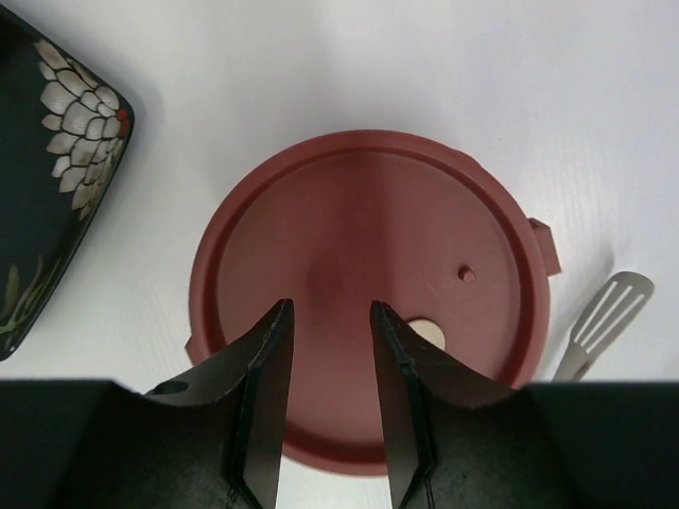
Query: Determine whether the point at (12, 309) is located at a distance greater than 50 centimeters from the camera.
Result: No.
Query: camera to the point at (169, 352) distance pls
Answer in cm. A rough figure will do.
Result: Somewhere near 28 centimeters.
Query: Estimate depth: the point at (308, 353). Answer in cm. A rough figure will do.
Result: It's roughly 18 centimeters from the lens.
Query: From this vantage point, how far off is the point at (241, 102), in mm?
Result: 246 millimeters from the camera.
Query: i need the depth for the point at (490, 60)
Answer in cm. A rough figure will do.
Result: It's 24 centimeters away.
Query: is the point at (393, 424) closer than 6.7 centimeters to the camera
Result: No.
